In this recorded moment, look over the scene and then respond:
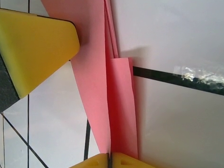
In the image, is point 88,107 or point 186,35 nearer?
point 186,35

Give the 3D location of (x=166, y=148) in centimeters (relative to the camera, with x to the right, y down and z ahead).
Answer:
(2.2, 2.7, 7.5)

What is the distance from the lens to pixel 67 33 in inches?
3.55

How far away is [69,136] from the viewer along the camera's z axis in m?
0.13

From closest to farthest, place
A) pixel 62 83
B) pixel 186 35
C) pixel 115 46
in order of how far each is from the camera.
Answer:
pixel 186 35 < pixel 115 46 < pixel 62 83

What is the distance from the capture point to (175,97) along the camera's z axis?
72mm

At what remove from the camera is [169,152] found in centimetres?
7.5

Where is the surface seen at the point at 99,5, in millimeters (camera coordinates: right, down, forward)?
(-6, -39, 95)

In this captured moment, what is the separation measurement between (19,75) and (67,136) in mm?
72

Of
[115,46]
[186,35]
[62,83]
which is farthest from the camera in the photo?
[62,83]

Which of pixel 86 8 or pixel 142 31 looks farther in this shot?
pixel 86 8

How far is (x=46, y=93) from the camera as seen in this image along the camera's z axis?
6.05 inches

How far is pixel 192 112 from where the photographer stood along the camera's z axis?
67mm

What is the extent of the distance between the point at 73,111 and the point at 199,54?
8.7cm

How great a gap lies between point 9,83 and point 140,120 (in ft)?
0.19

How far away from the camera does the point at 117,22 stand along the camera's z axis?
92 mm

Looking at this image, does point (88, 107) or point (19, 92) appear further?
point (88, 107)

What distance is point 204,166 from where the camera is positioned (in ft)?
0.21

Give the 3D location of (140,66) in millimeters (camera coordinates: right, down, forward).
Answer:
(13, -7, 83)

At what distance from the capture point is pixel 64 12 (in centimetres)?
11.8

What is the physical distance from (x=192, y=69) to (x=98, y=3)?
0.06 metres

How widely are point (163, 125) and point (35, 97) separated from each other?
13.3 cm
